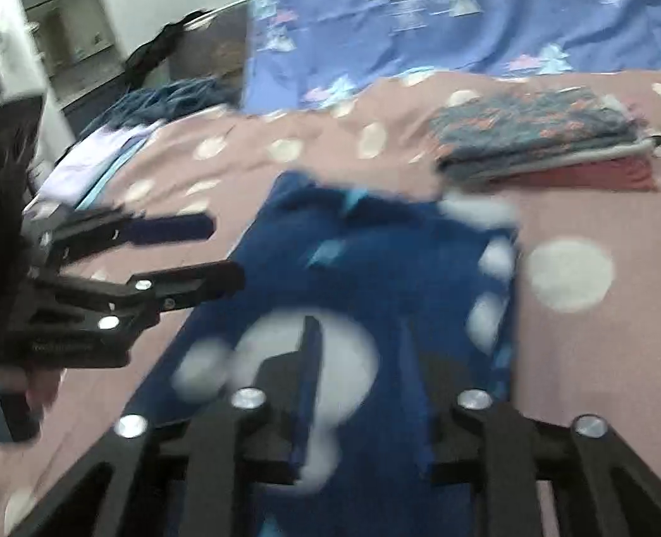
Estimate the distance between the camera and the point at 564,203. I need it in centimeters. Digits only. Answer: 29.7
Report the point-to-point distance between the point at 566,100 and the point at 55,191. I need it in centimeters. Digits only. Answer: 113.1
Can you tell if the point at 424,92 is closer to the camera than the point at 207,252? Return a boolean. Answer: false
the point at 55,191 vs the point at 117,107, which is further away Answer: point at 117,107
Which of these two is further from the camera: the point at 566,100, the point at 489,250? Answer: point at 566,100
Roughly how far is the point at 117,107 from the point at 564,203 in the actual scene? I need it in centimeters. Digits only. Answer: 138.3
